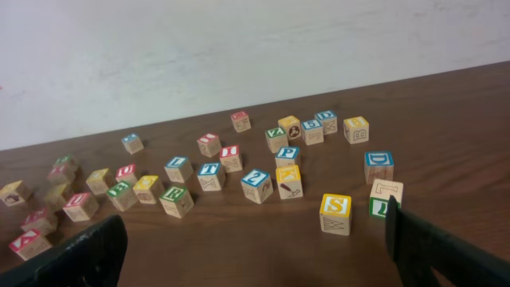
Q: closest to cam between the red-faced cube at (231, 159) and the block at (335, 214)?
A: the block
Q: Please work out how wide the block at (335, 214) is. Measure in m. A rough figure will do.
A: 0.03 m
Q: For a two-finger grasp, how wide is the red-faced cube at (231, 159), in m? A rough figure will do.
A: 0.03 m
